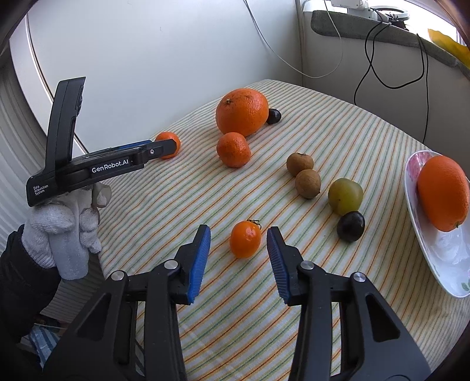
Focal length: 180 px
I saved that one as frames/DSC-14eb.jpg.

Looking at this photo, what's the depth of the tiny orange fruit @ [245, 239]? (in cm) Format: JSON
{"result_cm": 12.6}
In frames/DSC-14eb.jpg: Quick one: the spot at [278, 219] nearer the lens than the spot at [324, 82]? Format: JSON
{"result": true}
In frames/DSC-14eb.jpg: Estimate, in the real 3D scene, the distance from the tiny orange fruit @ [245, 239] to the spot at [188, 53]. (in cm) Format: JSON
{"result_cm": 32.3}
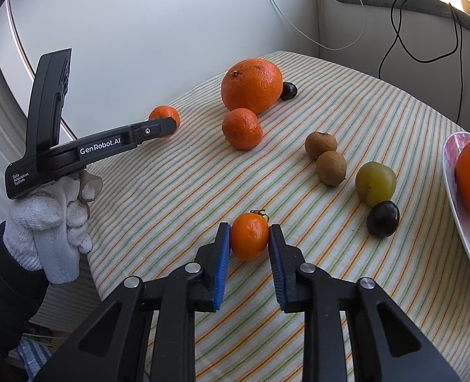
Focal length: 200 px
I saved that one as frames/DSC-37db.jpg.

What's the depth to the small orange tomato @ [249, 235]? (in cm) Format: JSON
{"result_cm": 11.0}
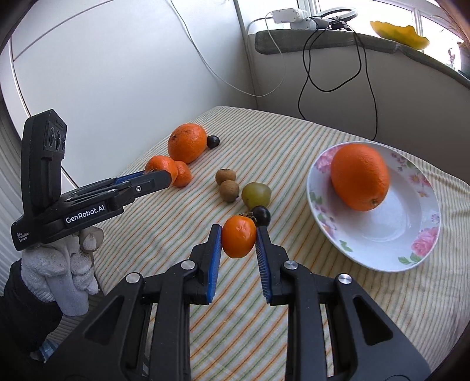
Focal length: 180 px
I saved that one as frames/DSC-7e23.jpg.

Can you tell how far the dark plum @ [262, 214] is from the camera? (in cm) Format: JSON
{"result_cm": 18.0}
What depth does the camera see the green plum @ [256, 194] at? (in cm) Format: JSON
{"result_cm": 19.4}
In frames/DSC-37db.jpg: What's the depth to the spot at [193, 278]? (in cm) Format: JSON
{"result_cm": 7.5}
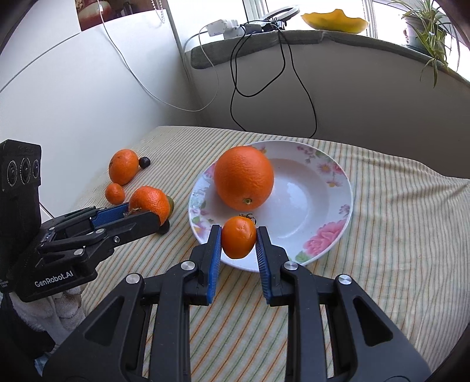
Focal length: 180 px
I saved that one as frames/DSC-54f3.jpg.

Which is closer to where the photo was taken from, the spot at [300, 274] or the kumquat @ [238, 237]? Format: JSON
{"result": "spot at [300, 274]"}
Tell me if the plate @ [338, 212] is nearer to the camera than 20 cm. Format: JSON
{"result": true}
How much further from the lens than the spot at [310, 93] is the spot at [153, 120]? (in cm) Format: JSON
{"result_cm": 9.2}
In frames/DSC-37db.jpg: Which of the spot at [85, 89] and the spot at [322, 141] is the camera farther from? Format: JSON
{"result": "spot at [85, 89]"}
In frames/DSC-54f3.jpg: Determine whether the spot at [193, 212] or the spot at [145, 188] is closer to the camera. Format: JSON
{"result": "spot at [145, 188]"}
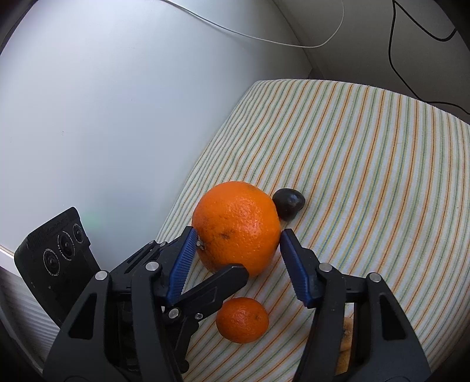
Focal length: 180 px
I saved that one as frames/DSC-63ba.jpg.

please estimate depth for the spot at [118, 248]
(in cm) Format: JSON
{"result_cm": 19.9}
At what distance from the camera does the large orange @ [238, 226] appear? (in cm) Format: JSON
{"result_cm": 10.1}
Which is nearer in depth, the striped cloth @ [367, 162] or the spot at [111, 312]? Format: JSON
{"result": "spot at [111, 312]"}
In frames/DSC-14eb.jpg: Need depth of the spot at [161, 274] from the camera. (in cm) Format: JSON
{"result_cm": 6.7}
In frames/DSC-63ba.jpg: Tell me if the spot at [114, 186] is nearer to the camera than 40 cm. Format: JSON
{"result": true}
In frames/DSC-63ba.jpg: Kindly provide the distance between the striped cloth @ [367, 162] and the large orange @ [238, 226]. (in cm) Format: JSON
{"result_cm": 9.9}
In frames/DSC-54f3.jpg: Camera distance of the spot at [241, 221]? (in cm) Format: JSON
{"result_cm": 11.5}
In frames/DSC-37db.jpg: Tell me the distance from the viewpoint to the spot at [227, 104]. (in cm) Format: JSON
{"result_cm": 20.8}
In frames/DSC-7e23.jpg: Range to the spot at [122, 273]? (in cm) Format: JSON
{"result_cm": 17.3}
